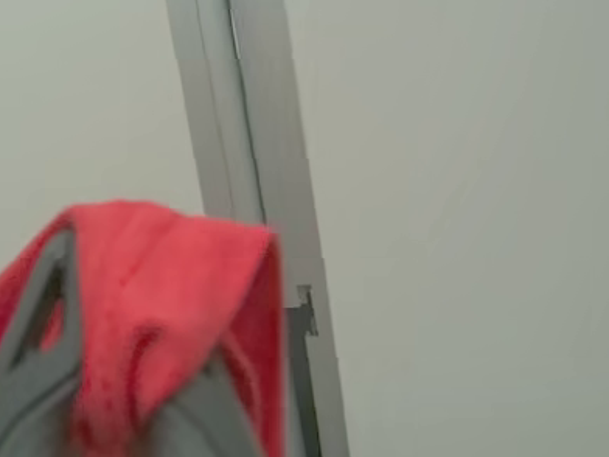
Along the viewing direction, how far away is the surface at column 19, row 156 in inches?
The surface at column 19, row 156 sits 20.3 in from the camera.
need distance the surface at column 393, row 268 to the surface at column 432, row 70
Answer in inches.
The surface at column 393, row 268 and the surface at column 432, row 70 are 4.9 in apart.
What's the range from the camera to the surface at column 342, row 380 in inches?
The image puts the surface at column 342, row 380 at a depth of 21.1 in.
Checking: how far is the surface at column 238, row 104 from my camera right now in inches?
The estimated depth of the surface at column 238, row 104 from the camera is 19.6 in.
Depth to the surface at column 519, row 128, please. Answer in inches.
The image puts the surface at column 519, row 128 at a depth of 19.0 in.
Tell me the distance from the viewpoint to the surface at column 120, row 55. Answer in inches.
The distance from the camera to the surface at column 120, row 55 comes out to 19.4 in.
